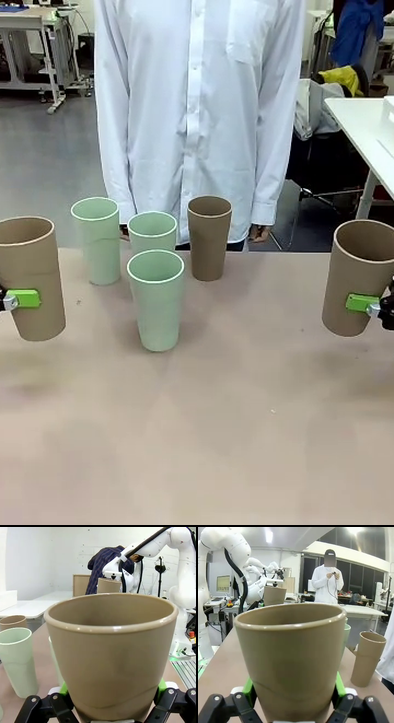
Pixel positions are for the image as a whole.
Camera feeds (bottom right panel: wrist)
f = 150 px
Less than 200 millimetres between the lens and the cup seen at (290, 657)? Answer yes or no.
Yes.
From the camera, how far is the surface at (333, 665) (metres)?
The surface at (333, 665) sits about 0.083 metres away.
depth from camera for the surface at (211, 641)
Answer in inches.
Estimated at 89.4 inches.
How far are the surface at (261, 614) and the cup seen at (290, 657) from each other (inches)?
Around 2.5 inches, point to point.
